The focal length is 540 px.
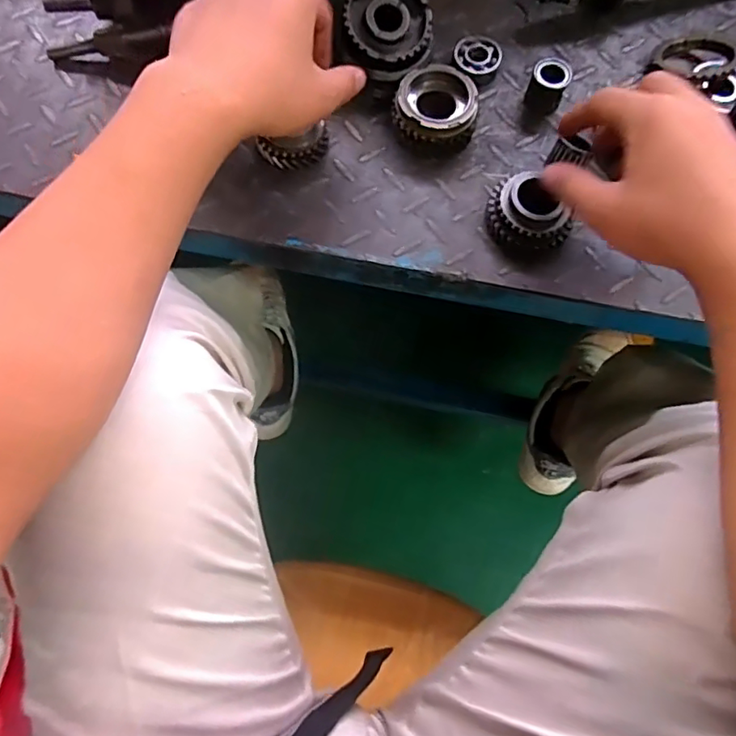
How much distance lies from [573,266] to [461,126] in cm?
13.4

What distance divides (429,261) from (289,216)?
0.11 metres

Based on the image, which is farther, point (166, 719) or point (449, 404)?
point (449, 404)

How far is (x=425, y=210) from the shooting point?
412 mm

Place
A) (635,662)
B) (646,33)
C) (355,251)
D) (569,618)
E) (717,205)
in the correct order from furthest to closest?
(646,33) → (355,251) → (569,618) → (635,662) → (717,205)

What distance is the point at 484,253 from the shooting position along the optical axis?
15.86 inches

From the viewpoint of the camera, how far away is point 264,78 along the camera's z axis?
29.4 centimetres

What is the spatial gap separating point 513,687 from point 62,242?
0.37 m

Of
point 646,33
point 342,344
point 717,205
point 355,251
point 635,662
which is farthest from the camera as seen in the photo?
point 342,344

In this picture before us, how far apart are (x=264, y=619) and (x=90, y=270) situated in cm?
26.9

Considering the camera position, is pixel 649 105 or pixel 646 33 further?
pixel 646 33

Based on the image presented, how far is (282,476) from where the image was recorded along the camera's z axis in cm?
97.3

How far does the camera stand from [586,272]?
0.40m

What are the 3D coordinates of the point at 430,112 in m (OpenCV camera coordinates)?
(0.049, -0.200, 0.420)

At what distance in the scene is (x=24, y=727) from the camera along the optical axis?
32.2 cm

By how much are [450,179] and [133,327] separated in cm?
26.8

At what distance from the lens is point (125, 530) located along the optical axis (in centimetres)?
28.9

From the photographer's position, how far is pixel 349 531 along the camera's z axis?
100.4 cm

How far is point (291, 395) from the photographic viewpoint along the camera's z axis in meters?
0.74

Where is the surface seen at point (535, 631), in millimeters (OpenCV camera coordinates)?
(109, 171, 349)

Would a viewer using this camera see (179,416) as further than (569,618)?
No

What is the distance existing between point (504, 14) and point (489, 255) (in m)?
0.25

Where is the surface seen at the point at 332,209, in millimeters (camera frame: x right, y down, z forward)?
(-28, -123, 415)
